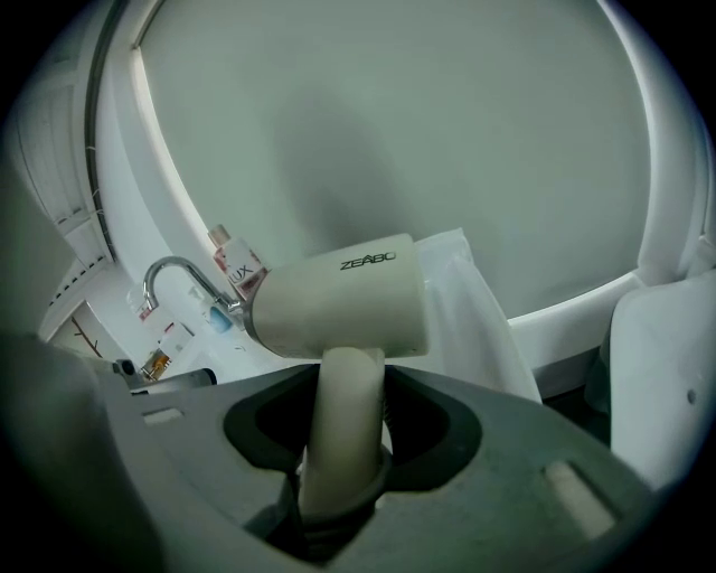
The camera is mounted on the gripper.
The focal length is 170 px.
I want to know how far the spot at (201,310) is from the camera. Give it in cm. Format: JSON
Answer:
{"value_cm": 38.1}
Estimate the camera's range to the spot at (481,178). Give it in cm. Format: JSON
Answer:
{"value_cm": 23.3}
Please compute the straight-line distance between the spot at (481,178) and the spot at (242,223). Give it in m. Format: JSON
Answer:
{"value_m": 0.610}
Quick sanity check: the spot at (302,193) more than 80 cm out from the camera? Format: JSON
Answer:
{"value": false}
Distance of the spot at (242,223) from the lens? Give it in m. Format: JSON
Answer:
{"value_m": 0.437}
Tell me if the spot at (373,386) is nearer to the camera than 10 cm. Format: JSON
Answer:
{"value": true}
